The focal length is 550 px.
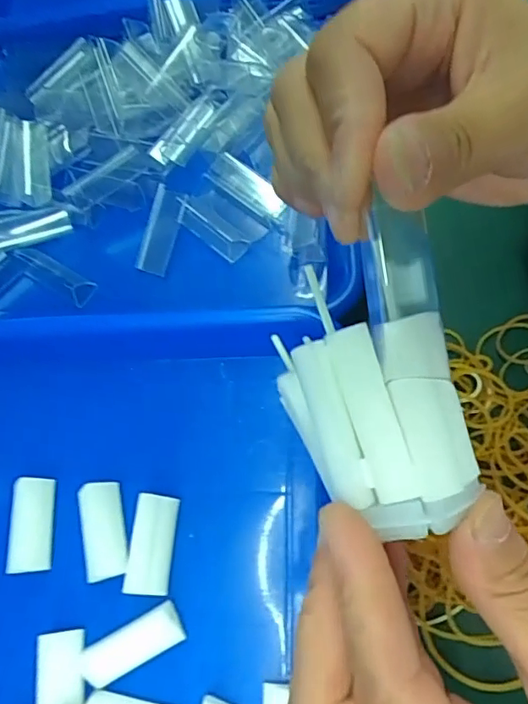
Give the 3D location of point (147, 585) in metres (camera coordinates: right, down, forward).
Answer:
(-0.055, 0.109, 0.258)

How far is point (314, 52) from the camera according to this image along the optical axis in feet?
0.476

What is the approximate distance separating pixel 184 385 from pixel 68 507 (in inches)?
3.43

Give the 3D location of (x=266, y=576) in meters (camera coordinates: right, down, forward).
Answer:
(0.001, 0.108, 0.263)

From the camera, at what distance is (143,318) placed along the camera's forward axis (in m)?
0.302

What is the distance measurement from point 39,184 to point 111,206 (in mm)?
55

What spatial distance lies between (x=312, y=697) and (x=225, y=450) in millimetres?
161

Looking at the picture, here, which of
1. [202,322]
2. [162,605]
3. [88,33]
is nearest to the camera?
[162,605]

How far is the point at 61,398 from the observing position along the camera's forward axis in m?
0.303

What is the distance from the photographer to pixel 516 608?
5.21 inches

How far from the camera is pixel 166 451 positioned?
288 mm

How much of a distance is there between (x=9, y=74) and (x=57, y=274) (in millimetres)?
178

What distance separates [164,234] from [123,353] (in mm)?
90

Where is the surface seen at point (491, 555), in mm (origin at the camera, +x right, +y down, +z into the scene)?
(56, 50, 135)

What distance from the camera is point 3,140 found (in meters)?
0.385

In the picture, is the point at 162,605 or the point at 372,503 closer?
the point at 372,503

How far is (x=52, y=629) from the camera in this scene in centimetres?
26.6

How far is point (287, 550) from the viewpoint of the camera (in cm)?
26.6

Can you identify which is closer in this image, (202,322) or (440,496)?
(440,496)

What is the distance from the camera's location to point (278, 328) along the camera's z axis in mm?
294

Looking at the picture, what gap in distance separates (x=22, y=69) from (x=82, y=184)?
132mm

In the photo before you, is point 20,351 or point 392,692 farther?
point 20,351

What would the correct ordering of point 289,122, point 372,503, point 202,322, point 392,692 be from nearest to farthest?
point 392,692
point 372,503
point 289,122
point 202,322
